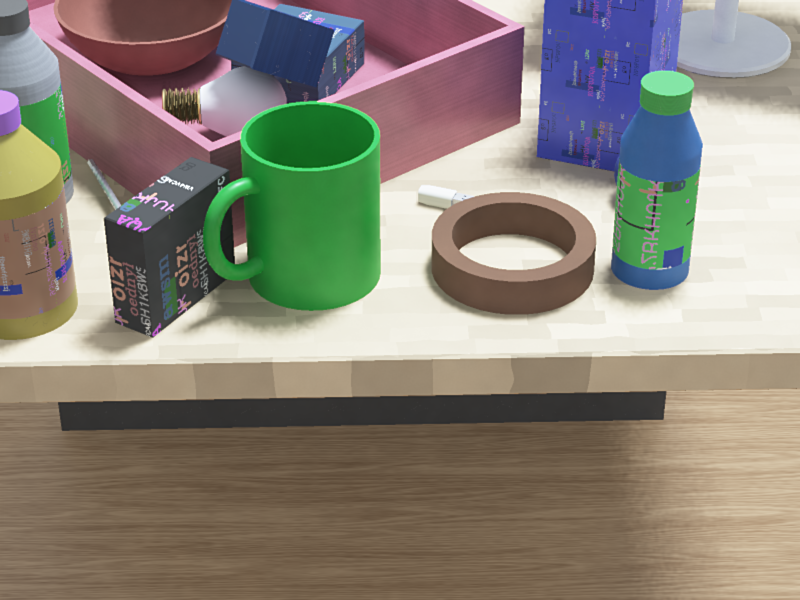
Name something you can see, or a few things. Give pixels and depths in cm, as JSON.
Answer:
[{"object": "bottle", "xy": [657, 186], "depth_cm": 105.2}, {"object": "block", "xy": [274, 42], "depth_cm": 117.5}]

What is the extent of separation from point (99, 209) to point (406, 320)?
0.770ft

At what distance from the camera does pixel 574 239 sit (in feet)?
3.632

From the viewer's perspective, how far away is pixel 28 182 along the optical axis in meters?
1.004

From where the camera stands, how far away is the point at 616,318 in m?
1.070

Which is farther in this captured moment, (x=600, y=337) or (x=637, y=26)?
(x=637, y=26)

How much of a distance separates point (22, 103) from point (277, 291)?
7.98 inches

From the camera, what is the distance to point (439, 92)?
1.193 meters

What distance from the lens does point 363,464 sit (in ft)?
7.003

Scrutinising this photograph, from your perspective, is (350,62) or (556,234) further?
(350,62)

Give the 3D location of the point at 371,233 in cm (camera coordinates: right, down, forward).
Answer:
(-1.7, -4.0, 107.0)

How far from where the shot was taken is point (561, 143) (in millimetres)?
1210

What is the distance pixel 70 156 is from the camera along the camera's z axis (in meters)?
1.226

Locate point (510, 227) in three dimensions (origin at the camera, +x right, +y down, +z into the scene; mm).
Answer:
(70, -46, 1142)

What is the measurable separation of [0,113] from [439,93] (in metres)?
0.321

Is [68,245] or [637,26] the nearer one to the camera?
[68,245]

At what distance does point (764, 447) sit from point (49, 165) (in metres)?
1.331

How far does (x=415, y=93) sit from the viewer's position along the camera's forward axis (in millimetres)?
1179
